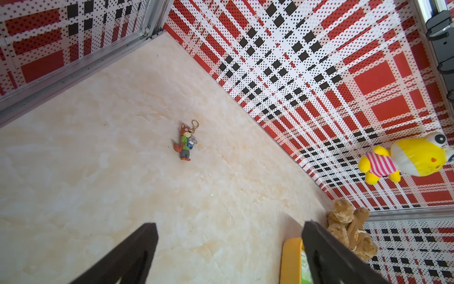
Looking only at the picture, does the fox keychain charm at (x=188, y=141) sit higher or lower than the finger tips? higher
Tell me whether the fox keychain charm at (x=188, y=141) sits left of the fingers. yes
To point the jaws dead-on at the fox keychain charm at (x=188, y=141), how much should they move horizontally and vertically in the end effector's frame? 4 in left, then 3 in down
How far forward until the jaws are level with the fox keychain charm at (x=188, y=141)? 10 in
